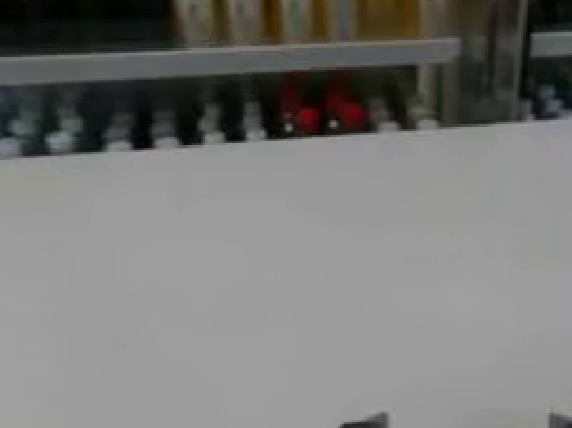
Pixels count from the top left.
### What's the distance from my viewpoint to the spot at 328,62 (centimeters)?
About 111.6 centimeters.

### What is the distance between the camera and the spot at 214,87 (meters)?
1.343 meters from the camera.

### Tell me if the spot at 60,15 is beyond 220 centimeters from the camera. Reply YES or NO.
NO

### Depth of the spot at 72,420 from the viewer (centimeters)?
Roughly 35.4 centimeters.

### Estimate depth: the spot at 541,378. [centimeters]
Around 34.5 centimeters.

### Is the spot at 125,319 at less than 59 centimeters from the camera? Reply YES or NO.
YES

